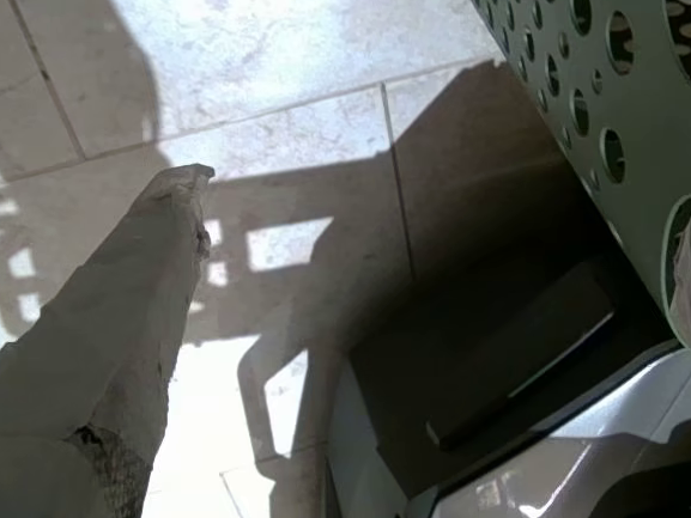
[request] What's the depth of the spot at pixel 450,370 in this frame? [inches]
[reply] 19.7 in
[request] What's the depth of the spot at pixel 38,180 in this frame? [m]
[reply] 0.579 m
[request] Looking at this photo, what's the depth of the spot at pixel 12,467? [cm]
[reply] 7.5 cm
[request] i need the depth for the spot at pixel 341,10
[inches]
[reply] 21.3 in
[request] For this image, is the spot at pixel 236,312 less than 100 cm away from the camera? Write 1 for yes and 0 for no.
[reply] 1
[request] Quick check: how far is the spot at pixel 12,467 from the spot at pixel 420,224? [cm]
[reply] 57.7 cm
